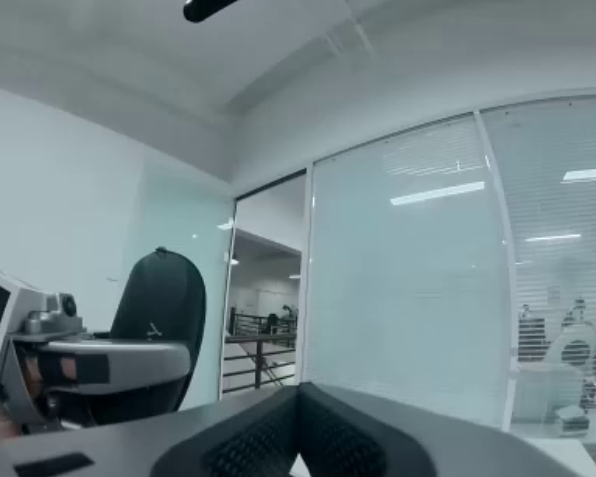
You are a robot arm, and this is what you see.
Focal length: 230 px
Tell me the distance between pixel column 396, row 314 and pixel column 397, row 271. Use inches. 8.6 inches
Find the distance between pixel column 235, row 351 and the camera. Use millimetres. 2300 millimetres
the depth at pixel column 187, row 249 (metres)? 1.814 metres
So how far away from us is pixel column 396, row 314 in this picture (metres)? 1.056 metres
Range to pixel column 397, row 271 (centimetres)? 112.1 centimetres
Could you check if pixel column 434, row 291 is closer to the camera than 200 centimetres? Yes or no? yes
